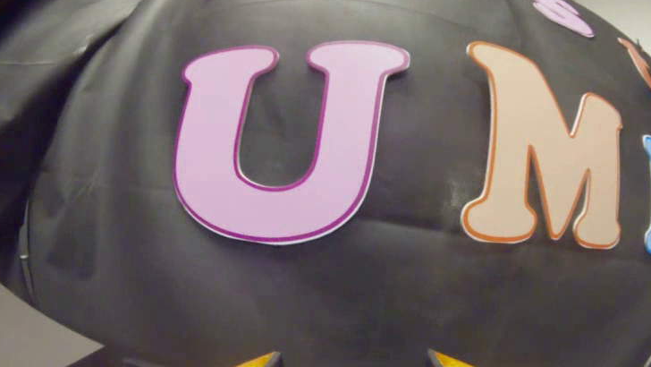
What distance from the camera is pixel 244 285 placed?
324mm

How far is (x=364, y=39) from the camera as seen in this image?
13.85 inches

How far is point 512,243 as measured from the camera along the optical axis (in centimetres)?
29.5

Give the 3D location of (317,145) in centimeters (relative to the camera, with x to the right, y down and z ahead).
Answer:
(-1.0, -5.0, 33.3)

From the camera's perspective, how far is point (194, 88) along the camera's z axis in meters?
0.371

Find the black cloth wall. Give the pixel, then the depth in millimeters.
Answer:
(341, 302), 307 millimeters

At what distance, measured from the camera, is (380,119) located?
12.99 inches

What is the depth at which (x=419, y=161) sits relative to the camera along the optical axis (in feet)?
1.046

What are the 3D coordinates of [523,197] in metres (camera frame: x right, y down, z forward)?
(0.238, 0.008, 0.299)

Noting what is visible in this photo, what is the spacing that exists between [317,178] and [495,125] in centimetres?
22.9

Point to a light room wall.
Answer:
(643,16)

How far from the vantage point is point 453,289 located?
0.295m

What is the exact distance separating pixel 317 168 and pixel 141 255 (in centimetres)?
28.4

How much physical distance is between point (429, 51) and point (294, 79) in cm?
17.9

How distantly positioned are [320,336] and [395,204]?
20.0 cm

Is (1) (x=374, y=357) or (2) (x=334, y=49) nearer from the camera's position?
(1) (x=374, y=357)

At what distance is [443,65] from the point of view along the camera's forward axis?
1.099ft

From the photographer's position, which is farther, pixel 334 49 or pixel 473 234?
pixel 334 49
